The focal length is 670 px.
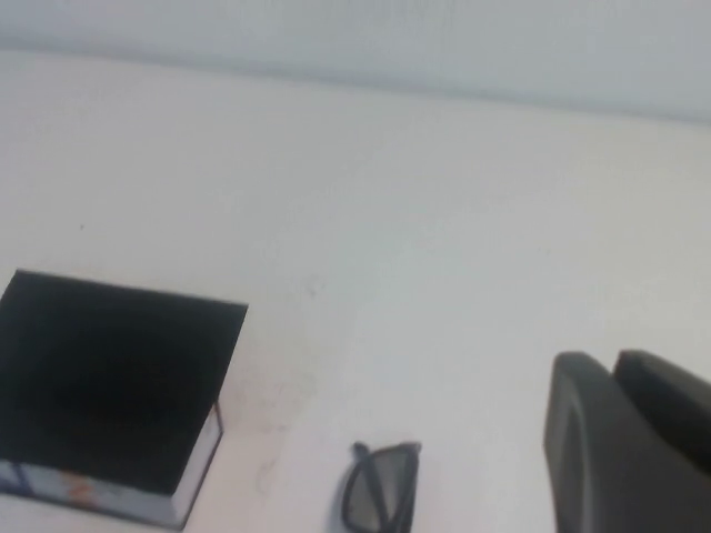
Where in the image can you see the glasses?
(381, 500)

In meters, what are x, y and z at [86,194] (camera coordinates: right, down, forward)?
(-0.253, -0.081, 0.642)

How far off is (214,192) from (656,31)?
0.455m

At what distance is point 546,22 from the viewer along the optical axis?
0.680 m

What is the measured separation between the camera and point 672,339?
0.514m

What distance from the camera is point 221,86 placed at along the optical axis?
2.609ft

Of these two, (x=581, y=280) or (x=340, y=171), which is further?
(x=340, y=171)

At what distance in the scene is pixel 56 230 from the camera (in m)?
0.603

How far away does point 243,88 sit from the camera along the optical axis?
2.602 ft

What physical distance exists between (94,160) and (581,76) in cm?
50.7

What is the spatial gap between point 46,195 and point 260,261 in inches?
8.95

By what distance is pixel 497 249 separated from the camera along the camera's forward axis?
23.16 inches

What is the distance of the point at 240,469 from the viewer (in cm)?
43.4

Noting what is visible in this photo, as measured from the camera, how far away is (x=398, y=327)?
20.58 inches

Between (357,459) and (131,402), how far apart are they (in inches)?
5.76

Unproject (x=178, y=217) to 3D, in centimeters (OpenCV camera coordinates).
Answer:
(-16.0, -5.9, 61.9)

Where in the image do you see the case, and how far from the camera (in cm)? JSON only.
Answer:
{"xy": [111, 376], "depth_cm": 42.9}

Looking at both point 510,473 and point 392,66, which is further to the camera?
point 392,66

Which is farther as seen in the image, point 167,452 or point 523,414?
point 523,414
